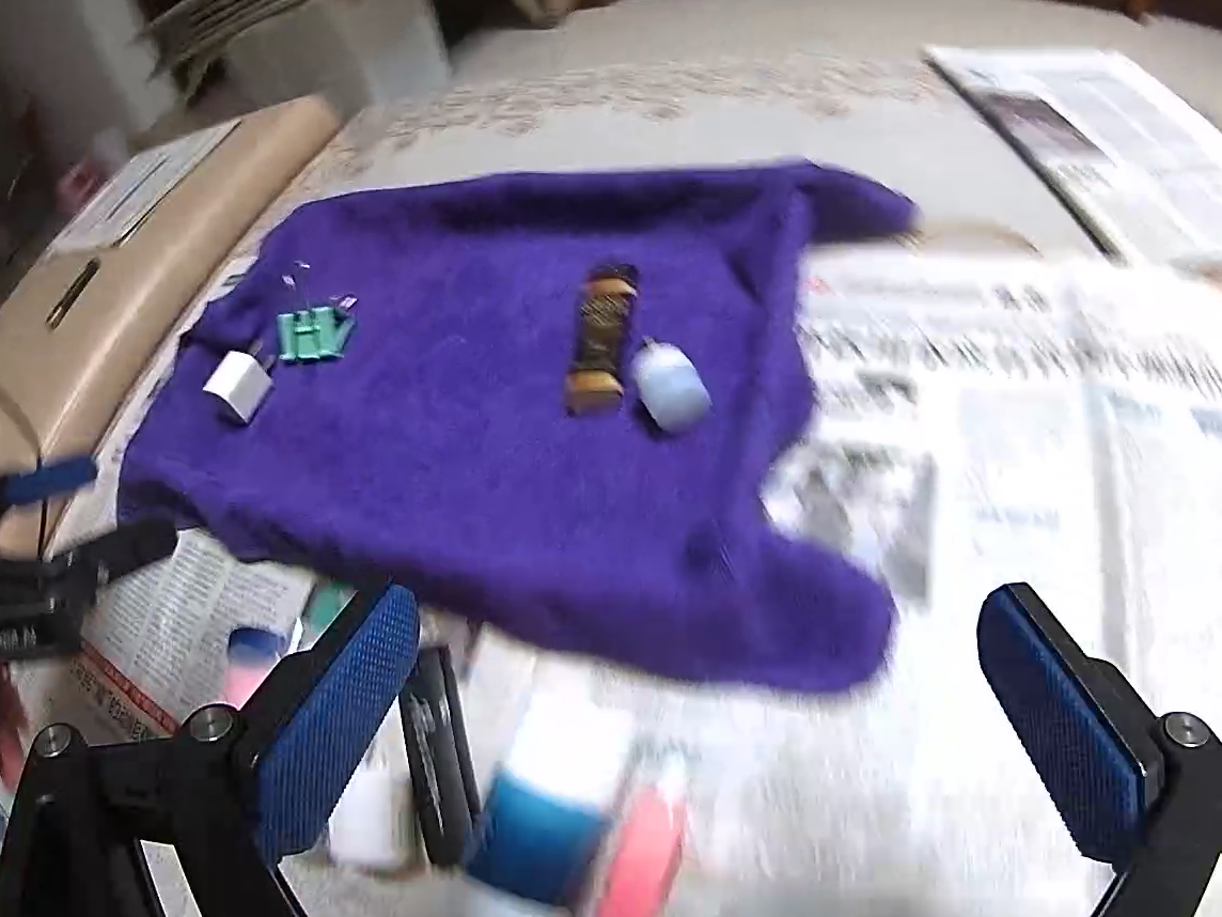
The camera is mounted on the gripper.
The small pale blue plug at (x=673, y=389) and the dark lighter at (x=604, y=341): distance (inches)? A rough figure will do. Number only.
2
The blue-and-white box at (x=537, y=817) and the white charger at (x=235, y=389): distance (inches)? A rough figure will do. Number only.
11
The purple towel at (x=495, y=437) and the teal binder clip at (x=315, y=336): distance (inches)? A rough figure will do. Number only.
6
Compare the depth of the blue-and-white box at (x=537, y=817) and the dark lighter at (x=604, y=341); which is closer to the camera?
blue-and-white box
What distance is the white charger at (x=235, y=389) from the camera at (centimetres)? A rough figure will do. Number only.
28
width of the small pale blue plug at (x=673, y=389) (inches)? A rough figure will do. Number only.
1
